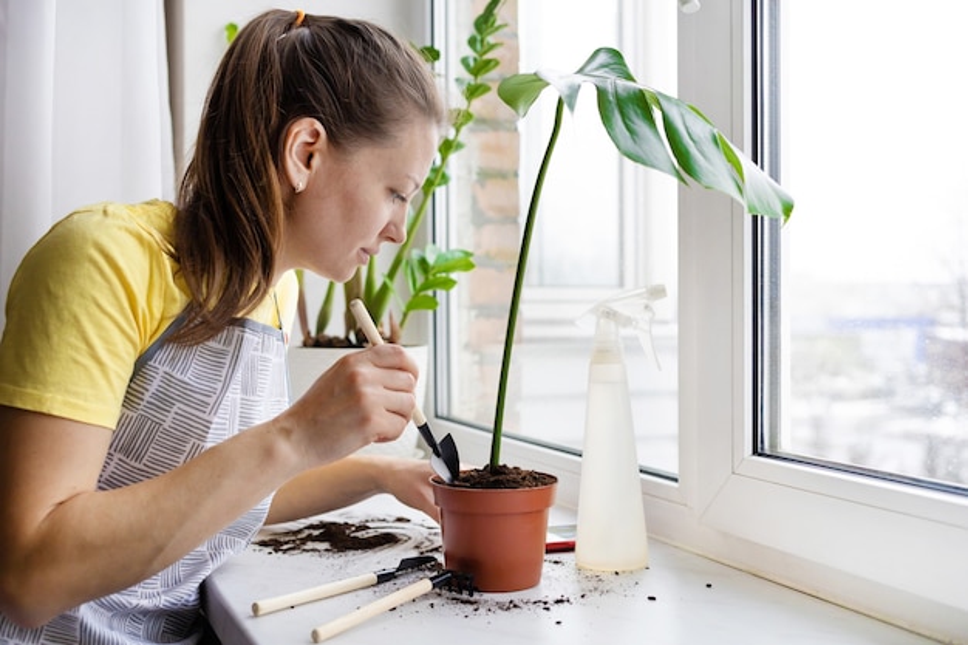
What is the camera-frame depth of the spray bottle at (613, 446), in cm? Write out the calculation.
Edge pixels: (627, 291), (609, 572)
Real size parallel to the image plane ~ 28.6 cm
Apparent size = sqrt((627 - 609)**2 + (572 - 291)**2) = 282 px
Focal length ~ 930 px
Depth = focal length * real size / apparent size = 930 * 28.6 / 282 = 94.3 cm
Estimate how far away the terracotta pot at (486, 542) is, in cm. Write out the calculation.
Edge pixels: (432, 487), (556, 487)
Real size parallel to the image plane ~ 11.6 cm
Apparent size = 556 - 432 = 124 px
Depth = focal length * real size / apparent size = 930 * 11.6 / 124 = 87.0 cm
